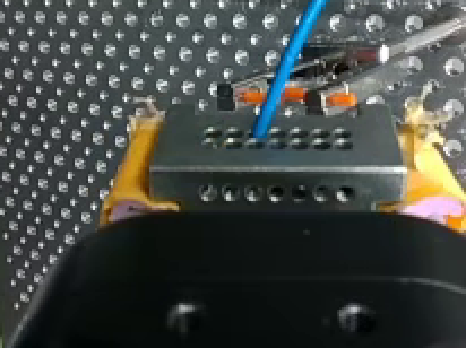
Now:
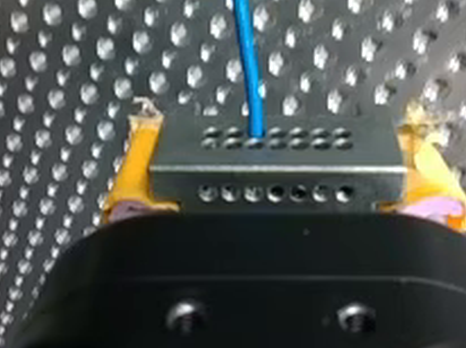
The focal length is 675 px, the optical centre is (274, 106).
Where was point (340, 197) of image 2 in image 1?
moved
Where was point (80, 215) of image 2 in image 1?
out of view
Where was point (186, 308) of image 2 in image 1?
on the gripper
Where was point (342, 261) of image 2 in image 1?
on the gripper
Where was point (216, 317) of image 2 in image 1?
on the gripper
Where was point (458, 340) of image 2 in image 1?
on the gripper
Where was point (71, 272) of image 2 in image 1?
on the gripper
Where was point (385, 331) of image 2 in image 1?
on the gripper
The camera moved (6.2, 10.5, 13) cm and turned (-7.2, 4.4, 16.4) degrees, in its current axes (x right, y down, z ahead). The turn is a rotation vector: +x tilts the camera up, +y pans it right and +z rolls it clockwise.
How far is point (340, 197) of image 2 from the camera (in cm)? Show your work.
In image 1: it moved, so can't triangulate
Estimated depth ≈ 11.4 cm
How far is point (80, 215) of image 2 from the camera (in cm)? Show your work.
In image 1: out of view, so can't triangulate
Estimated depth ≈ 36.1 cm
